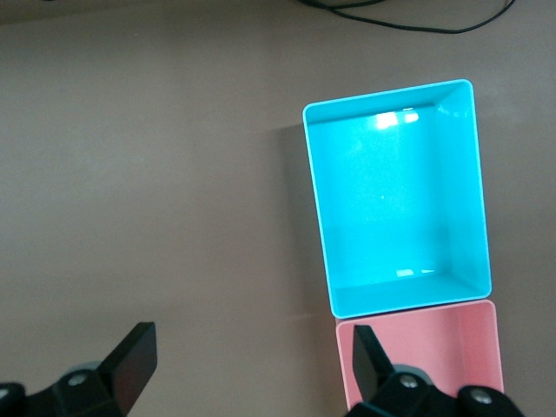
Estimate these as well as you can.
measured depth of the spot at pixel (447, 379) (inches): 23.9
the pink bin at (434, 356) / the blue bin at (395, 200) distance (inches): 11.6
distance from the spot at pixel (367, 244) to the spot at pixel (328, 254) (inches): 2.7
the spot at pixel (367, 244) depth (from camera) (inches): 23.3
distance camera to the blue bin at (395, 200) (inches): 22.9
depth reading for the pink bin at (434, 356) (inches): 23.8
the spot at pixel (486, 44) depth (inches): 21.8
